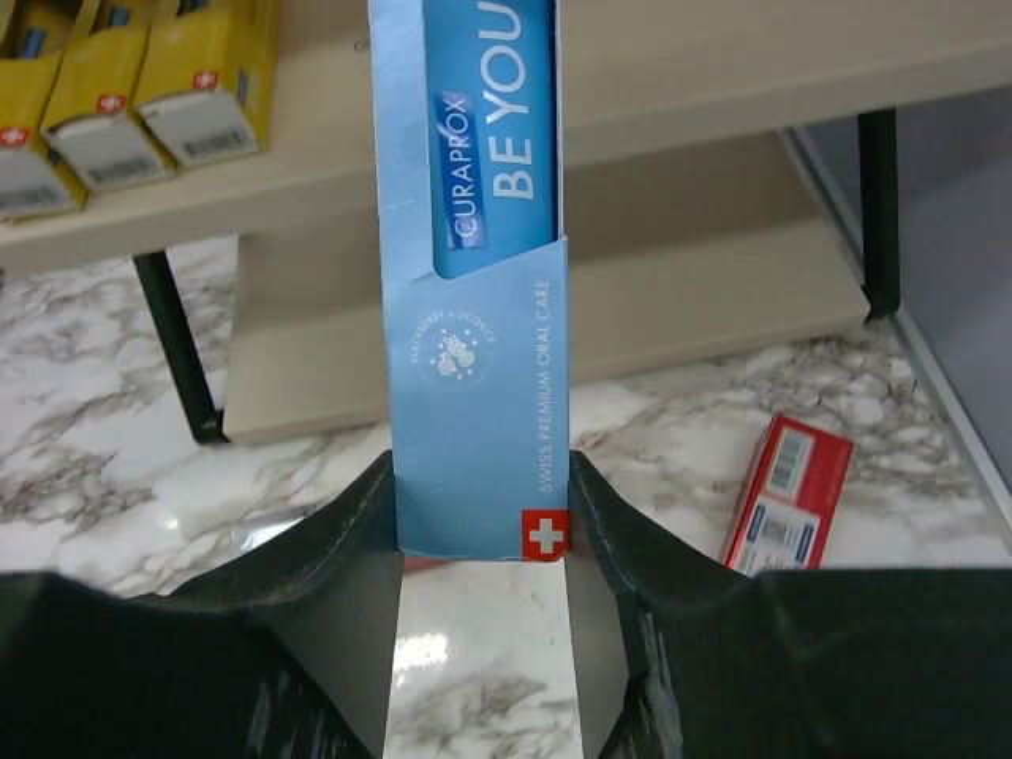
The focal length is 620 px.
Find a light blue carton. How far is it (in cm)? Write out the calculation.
Location: (476, 283)
Edges: (383, 282), (567, 274)
Span in the image = √((567 − 383)² + (282 − 274)²) = 184 px
Actual span ≈ 3.7 cm
Distance from the camera = focal length × actual span / span in the image = 620 × 3.7 / 184 = 12.5 cm
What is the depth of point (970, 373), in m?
0.44
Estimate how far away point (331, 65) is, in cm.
29.2
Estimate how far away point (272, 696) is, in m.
0.06
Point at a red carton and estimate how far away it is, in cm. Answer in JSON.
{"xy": [788, 498], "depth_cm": 36.5}
